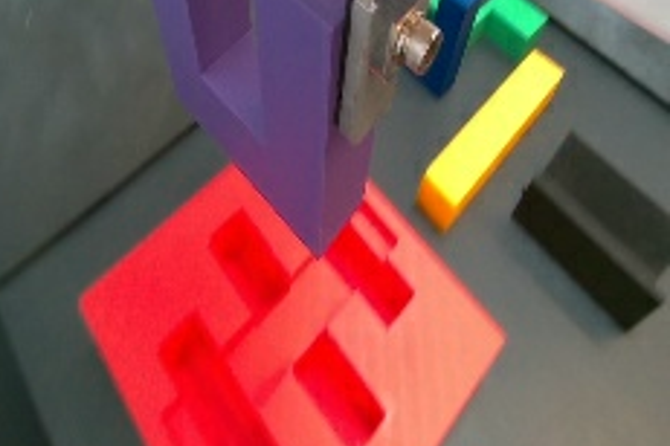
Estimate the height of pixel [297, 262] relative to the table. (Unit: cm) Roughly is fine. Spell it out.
Five centimetres
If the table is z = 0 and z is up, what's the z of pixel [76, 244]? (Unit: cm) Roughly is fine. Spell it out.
Zero centimetres
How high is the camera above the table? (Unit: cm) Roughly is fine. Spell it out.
Thirty-eight centimetres
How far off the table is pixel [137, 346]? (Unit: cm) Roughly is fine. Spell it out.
Five centimetres
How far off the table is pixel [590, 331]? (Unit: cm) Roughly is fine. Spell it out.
Zero centimetres
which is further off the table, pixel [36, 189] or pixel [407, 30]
Pixel [407, 30]
